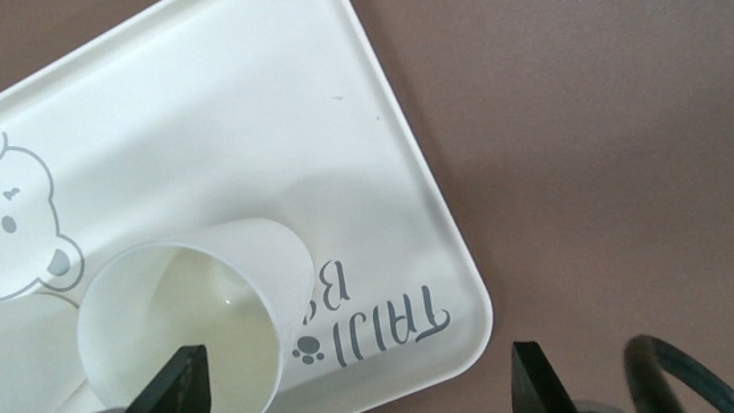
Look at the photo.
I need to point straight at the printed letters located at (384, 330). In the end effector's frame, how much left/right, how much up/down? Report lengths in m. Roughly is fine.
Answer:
It's 0.01 meters right and 0.03 meters down in the gripper's frame.
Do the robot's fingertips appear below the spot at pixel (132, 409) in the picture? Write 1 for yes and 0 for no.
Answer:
0.
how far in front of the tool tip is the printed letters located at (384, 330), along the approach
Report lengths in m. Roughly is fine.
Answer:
0.09 meters in the pointing direction.
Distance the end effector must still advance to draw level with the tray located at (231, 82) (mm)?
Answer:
99 millimeters.
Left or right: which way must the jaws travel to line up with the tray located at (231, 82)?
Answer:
left
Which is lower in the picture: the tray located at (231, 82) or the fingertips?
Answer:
The fingertips are lower in the picture.
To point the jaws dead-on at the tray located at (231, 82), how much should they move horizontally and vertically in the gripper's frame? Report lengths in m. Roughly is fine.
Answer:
Aligning the claw with the tray located at (231, 82) in the end effector's frame takes 0.07 meters left and 0.09 meters up.
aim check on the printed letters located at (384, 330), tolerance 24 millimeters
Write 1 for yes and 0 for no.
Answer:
0
